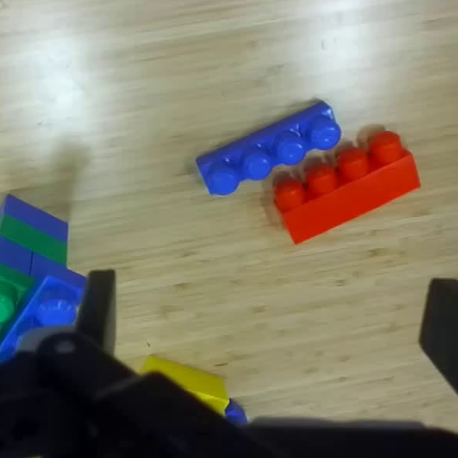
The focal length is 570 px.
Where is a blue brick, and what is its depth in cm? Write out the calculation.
Position in the image: (270, 150)
Edge pixels: (203, 181), (335, 119)
Size in pixels = √((335 - 203)² + (181 - 119)²) = 146 px
Physical size ≈ 12.4 cm
Distance = focal length · physical size / size in pixels = 570 · 12.4 / 146 = 48.4 cm
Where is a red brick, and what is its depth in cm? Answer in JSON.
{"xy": [348, 196], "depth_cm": 52.5}
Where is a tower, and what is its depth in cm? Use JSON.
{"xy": [36, 238], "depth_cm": 47.7}
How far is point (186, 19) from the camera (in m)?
0.46
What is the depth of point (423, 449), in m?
0.09
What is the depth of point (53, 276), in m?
0.38
